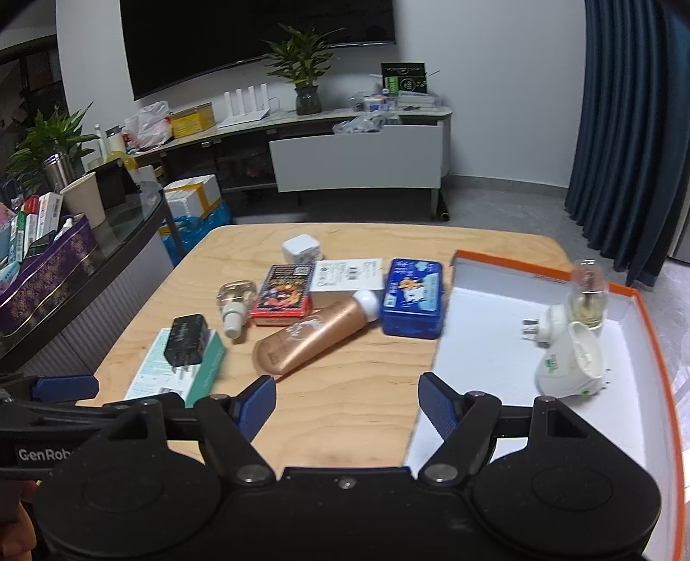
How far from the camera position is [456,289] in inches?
13.77

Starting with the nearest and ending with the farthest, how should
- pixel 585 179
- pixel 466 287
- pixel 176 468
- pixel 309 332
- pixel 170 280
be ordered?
pixel 176 468 < pixel 309 332 < pixel 466 287 < pixel 170 280 < pixel 585 179

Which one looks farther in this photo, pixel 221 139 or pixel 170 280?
pixel 221 139

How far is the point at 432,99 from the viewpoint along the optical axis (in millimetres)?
1092

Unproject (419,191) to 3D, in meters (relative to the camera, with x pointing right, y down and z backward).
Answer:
(0.347, -0.531, -1.452)

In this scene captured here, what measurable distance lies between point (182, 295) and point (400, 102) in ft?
3.832

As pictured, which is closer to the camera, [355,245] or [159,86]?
[355,245]

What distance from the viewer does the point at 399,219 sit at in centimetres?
128.1

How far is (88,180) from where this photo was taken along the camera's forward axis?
44.9 cm

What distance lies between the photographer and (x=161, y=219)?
52.9cm

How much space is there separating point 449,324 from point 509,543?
0.947 ft

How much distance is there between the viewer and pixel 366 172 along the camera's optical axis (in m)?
1.076

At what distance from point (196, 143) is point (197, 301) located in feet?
3.682

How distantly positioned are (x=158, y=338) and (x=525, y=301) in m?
0.398

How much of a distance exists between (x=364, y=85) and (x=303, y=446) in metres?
1.501

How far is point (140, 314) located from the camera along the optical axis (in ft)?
1.226

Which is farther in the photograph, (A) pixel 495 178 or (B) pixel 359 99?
(A) pixel 495 178

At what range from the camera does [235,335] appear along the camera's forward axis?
0.312 metres

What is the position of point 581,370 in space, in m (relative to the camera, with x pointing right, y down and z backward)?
(0.172, 0.049, -0.186)

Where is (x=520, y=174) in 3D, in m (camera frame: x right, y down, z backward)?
(0.900, -0.668, -1.400)

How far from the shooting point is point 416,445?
8.74 inches

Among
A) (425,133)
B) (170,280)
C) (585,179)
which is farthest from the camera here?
(585,179)

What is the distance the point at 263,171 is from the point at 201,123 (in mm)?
433
